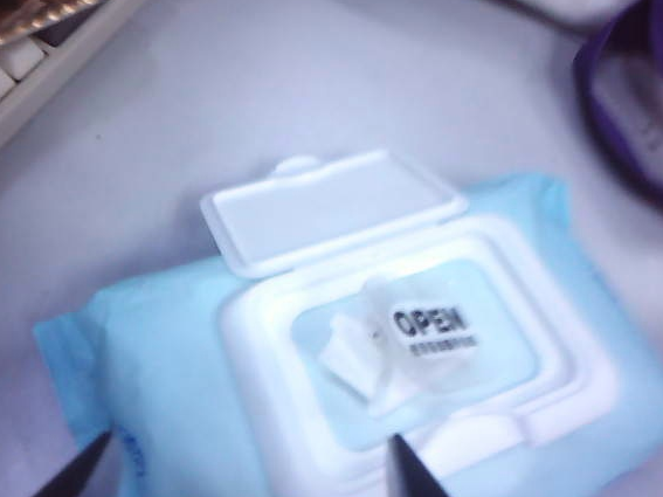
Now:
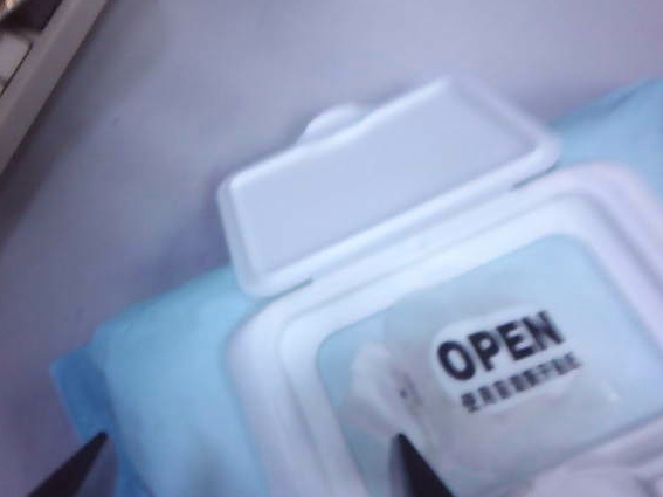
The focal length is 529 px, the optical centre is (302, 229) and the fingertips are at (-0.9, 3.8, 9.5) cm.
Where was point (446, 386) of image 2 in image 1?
[400, 337]
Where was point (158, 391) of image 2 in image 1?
[156, 344]
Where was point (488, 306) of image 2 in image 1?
[422, 296]
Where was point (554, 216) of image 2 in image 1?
[465, 246]
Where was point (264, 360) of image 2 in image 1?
[254, 324]
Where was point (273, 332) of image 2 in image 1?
[261, 304]
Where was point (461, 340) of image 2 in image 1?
[407, 313]
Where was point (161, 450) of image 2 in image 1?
[156, 392]
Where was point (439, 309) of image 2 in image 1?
[391, 293]
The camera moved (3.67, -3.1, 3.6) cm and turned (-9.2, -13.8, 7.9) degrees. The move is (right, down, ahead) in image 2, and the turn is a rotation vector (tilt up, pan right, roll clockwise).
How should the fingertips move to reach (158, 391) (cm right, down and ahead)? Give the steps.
In image 1: (156, 344)
Lens distortion: small
Corrected for the turn = (156, 344) rotated by (9.2, 13.8, -7.9) degrees = (299, 264)
Shift in x = 299 - 158 = 141 px
Pixels from centre = 299 - 302 = -3 px
Depth = (focal length * move right - pixels from centre * move ahead) / shift = (529 * 3.67 - (-3) * 3.6) / 141 = (1941.43 - (-10.8)) / 141 = 1952.23 / 141 = 13.8 cm
Right of the camera = (x - centre x) * depth / focal length = (158 - 302) * 13.8 / 529 = -3.8 cm
Down from the camera = (y - centre y) * depth / focal length = (391 - 229) * 13.8 / 529 = 4.2 cm
From the fingertips = (right, down, depth) - fingertips = (-3.8, 4.2, 13.8) - (-0.9, 3.8, 9.5) = (-2.9, 0.4, 4.3) cm
Between the fingers? no
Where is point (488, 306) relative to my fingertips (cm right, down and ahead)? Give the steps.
In image 1: (422, 296)
Lens distortion: small
Corrected for the turn = (422, 296) rotated by (9.2, 13.8, -7.9) degrees = (568, 185)
Shift in y = 185 - 306 = -121 px
Pixels from centre = 185 - 229 = -44 px
Depth = (focal length * move down - pixels from centre * move ahead) / shift = (529 * (-3.1) - (-44) * 3.6) / (-121) = (-1639.9 - (-158.4)) / (-121) = -1481.5 / (-121) = 12.2 cm
Right of the camera = (x - centre x) * depth / focal length = (488 - 302) * 12.2 / 529 = 4.3 cm
Down from the camera = (y - centre y) * depth / focal length = (306 - 229) * 12.2 / 529 = 1.8 cm
From the fingertips = (right, down, depth) - fingertips = (4.3, 1.8, 12.2) - (-0.9, 3.8, 9.5) = (5.2, -2.0, 2.7) cm
Between the fingers? no
